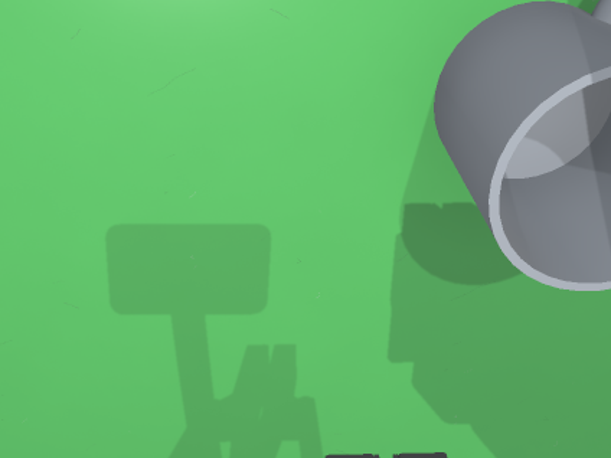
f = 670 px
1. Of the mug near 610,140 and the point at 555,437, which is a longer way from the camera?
the point at 555,437
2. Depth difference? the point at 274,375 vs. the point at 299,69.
around 7.4 cm
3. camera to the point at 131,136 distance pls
around 27.6 cm
